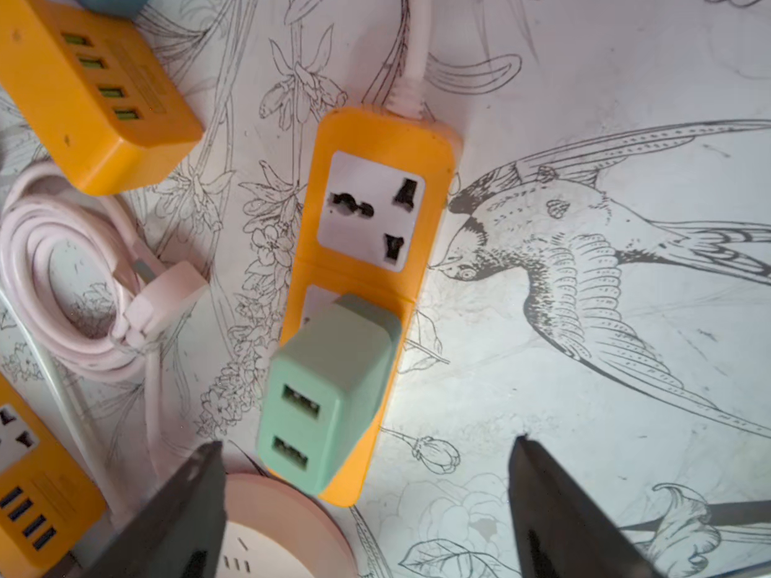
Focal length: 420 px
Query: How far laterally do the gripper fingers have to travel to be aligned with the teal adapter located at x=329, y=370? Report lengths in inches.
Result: Approximately 0.4 in left.
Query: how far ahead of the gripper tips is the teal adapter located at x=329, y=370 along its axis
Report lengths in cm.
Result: 2.5 cm forward.
